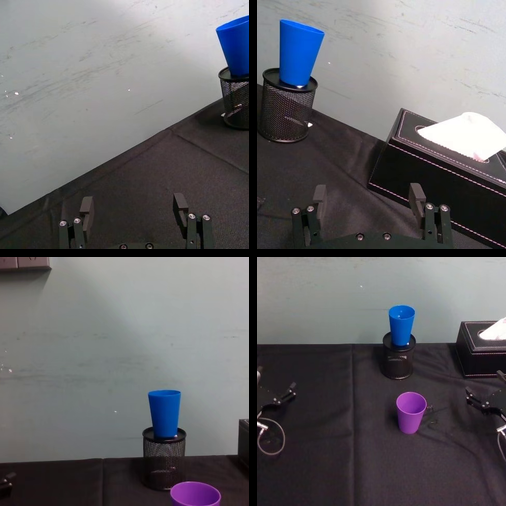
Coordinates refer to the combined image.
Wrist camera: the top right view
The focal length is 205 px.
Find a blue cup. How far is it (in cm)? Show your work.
Location: (298, 52)
Endpoints: (279, 49), (315, 60)
Span in pixels = √((315 − 279)² + (60 − 49)²) = 38 px
Actual span ≈ 5.2 cm
Depth = focal length × actual span ÷ span in pixels = 205 × 5.2 ÷ 38 = 28.1 cm
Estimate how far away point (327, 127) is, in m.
0.413
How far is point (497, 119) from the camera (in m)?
0.575
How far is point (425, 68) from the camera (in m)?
0.592
